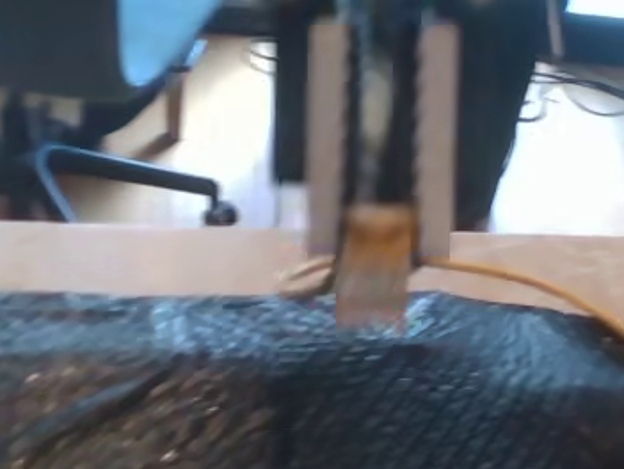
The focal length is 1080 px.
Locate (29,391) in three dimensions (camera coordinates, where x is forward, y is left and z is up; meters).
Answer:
(0.477, 0.120, -0.067)

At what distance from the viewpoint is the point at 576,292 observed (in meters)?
0.715

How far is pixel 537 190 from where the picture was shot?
2224 mm

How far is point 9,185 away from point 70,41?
50.0 centimetres

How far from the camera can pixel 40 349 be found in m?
0.497

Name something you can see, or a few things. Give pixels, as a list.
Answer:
- cable (605, 320)

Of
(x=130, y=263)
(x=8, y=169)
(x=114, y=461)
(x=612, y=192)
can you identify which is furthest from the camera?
(x=612, y=192)

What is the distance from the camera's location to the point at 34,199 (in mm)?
1724

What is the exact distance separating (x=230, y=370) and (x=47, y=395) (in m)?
0.079

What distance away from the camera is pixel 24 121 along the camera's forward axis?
171.3 centimetres

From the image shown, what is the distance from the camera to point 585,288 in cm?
71.7

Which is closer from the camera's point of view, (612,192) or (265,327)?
(265,327)

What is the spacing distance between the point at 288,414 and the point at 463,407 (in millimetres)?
82

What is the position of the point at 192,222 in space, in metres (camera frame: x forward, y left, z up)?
(1.952, 0.211, 0.021)

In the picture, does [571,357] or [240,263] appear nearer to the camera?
[571,357]

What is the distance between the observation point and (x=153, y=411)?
1.568 ft

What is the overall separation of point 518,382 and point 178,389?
6.37 inches

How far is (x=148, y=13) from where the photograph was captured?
1.512m
